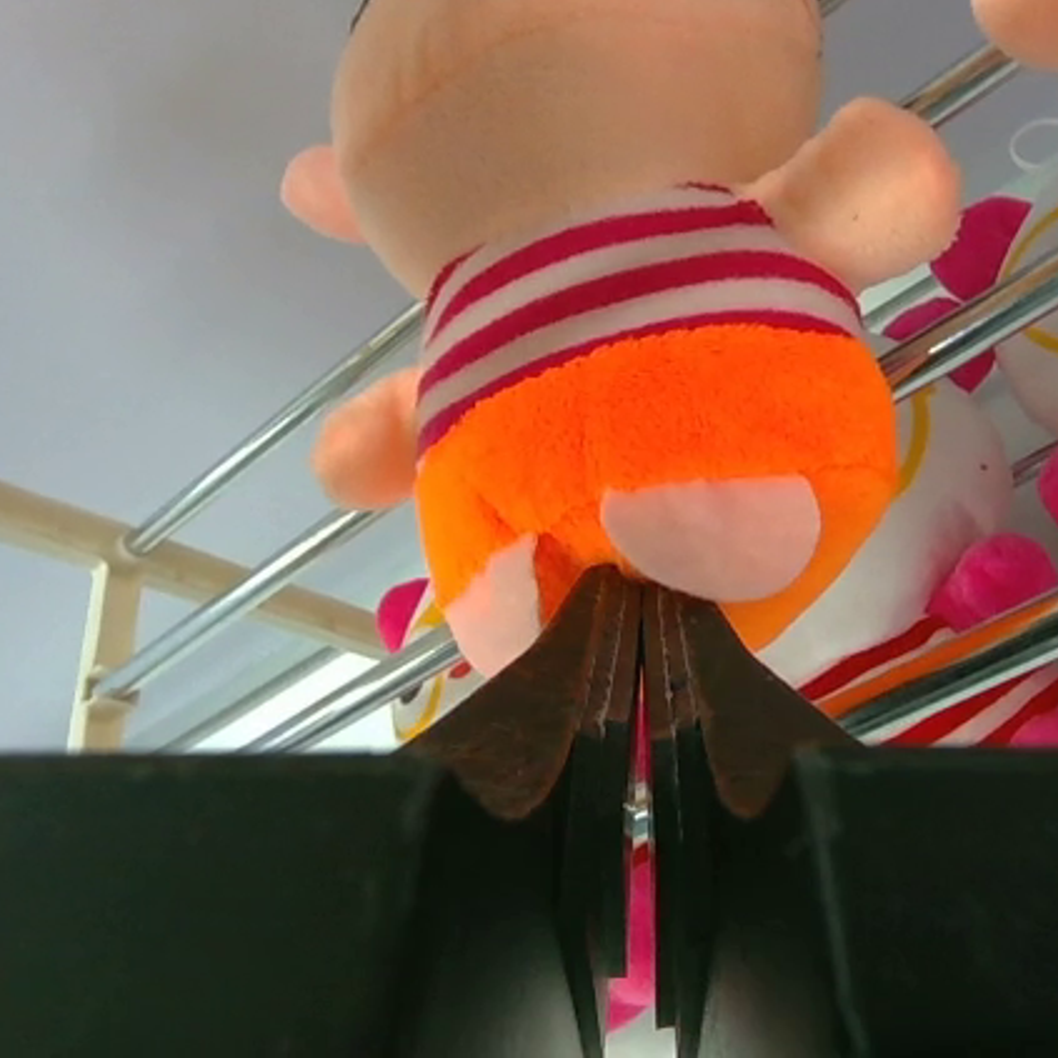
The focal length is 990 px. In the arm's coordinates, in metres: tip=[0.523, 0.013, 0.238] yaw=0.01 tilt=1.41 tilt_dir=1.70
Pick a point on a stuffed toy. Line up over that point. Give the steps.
Stuffed toy: pixel (576, 151)
Where the gripper would land: (625, 578)
Error right in the picture ≈ 0.007 m (measured in the arm's xy plane; from this camera angle, the point appears left of the landing spot)
Error up in the picture ≈ 0.067 m
Picture right, in the arm's axes = (cos(yaw), sin(yaw)) = (cos(0.01), sin(0.01)) = (1.000, 0.010)
Picture up, in the arm's axes = (-sin(yaw), cos(yaw)) = (-0.010, 1.000)
Move = error right · picture right + error up · picture up = 0.007 · (1.000, 0.010) + 0.067 · (-0.010, 1.000) = (0.006, 0.067) m
New position = tip + move = (0.523, 0.013) + (0.006, 0.067) = (0.529, 0.080) m
Distance to move = √(0.006² + 0.067²) = 0.067 m
Lined up to begin with (within 0.02 m)? 0.067 ≥ 0.02, so no
